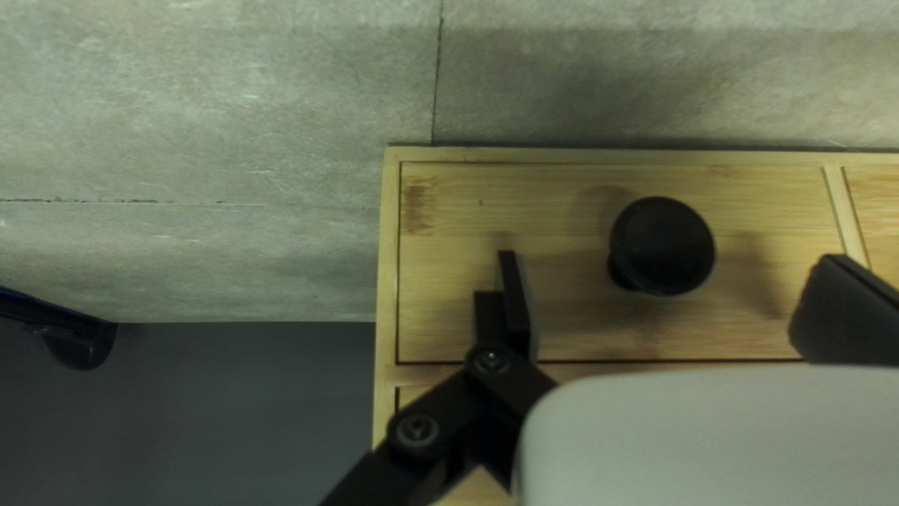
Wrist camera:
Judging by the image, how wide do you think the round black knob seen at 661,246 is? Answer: Approx. 3.0 centimetres
